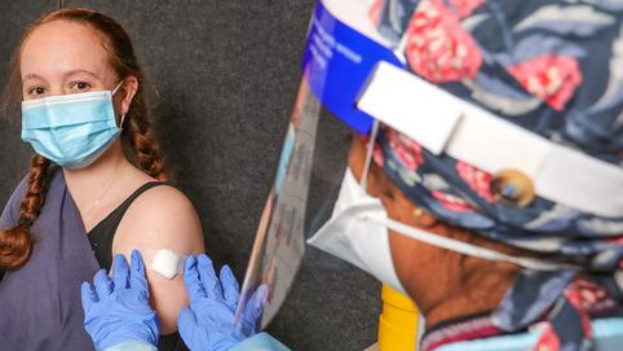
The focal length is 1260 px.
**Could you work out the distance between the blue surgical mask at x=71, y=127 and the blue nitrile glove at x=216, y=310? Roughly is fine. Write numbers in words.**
Thirty-eight centimetres.

